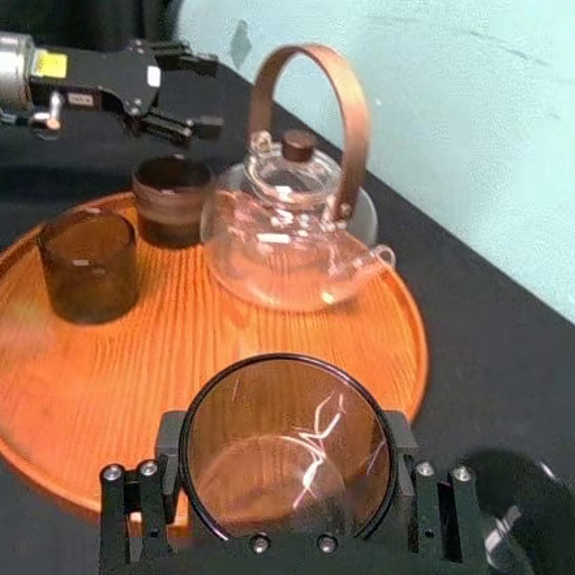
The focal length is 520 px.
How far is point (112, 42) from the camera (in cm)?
100.1
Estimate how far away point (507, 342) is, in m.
0.404
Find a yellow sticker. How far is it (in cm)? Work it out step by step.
Location: (48, 64)
Opposite edges: (34, 62), (67, 66)
Apparent span = √((67 - 34)² + (66 - 62)²) = 33 px
Actual span ≈ 2.5 cm
Depth = focal length · actual span / apparent span = 520 · 2.5 / 33 = 39.4 cm
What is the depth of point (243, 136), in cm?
66.3
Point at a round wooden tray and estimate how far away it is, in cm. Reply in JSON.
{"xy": [69, 399], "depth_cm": 31.7}
